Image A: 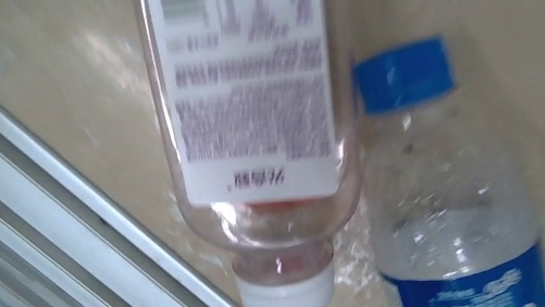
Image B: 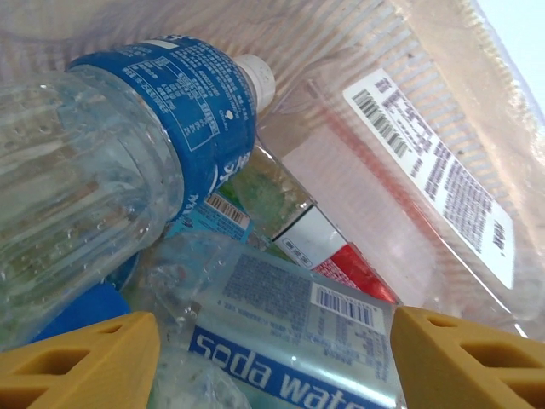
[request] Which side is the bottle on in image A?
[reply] right
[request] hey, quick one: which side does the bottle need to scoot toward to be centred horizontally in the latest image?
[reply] right
